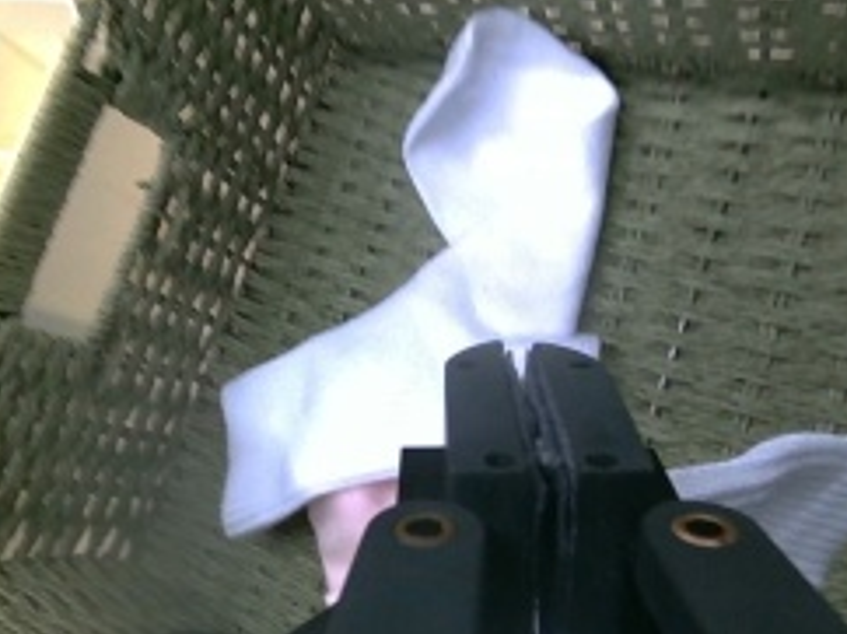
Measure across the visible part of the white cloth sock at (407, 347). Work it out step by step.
Physical size ≈ 18.5 cm
Edge pixels: (304, 503), (592, 69)
Apparent size = sqrt((592 - 304)^2 + (503 - 69)^2) = 521 px
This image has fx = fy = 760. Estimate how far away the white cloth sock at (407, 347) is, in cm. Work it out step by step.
Depth = focal length * physical size / apparent size = 760 * 18.5 / 521 = 27.0 cm
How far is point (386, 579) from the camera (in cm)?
6.4
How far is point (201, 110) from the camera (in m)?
0.29
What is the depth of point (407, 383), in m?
0.27
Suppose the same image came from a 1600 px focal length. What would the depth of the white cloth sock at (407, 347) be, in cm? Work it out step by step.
Depth = focal length * physical size / apparent size = 1600 * 18.5 / 521 = 56.8 cm
